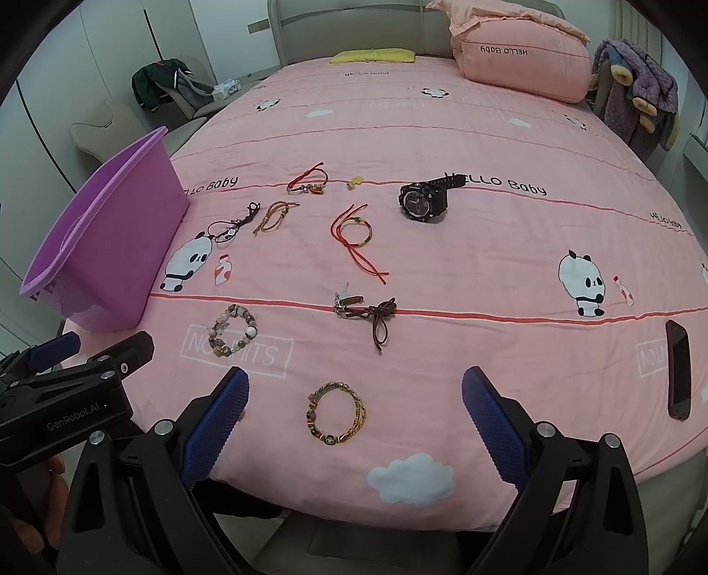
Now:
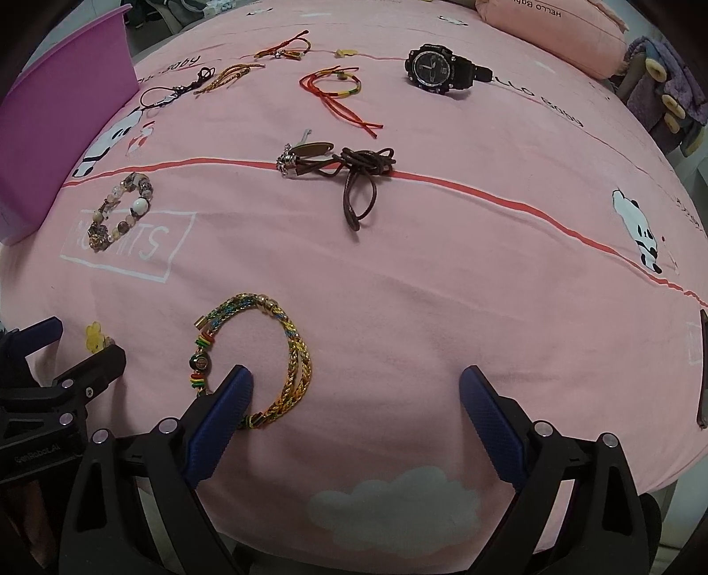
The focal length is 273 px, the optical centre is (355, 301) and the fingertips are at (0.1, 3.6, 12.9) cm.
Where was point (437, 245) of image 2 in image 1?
[418, 351]
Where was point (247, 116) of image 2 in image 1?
[302, 265]
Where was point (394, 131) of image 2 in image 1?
[396, 276]
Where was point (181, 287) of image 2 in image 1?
[294, 380]
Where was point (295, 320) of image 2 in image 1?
[357, 392]
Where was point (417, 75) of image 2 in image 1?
[408, 209]
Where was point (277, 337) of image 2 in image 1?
[349, 400]
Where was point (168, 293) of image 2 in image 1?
[287, 384]
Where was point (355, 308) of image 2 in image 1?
[382, 385]
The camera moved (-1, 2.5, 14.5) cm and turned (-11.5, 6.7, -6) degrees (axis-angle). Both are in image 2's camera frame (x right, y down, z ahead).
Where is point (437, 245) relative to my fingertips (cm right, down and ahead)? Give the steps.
Match in image 1: (418, 351)
Lens distortion: small
With the camera's turn undone = (418, 351) rotated by (11.5, -6.7, 6) degrees = (382, 300)
Disparity in x = 382 - 437 = -55 px
Pixels from centre = 382 - 355 = 27 px
Depth = (focal length * move right - pixels from centre * move ahead) / disparity = (273 * (-1) - 27 * 14.5) / (-55) = (-273 - 391.5) / (-55) = -664.5 / (-55) = 12.1 cm
Right of the camera: about 3.8 cm
Down from the camera: about -2.6 cm
From the fingertips = (right, down, depth) - fingertips = (3.8, -2.6, 12.1) - (0.1, 3.6, 12.9) = (3.7, -6.2, -0.8) cm
Between the fingers? no
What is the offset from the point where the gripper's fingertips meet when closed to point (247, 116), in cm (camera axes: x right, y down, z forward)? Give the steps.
Match in image 1: (302, 265)
Lens distortion: too large to triangulate
Depth by eye: about 16.1 cm
Right of the camera: about -8.3 cm
Down from the camera: about -14.2 cm
From the fingertips = (right, down, depth) - fingertips = (-8.3, -14.2, 16.1) - (0.1, 3.6, 12.9) = (-8.4, -17.8, 3.2) cm
Between the fingers? no
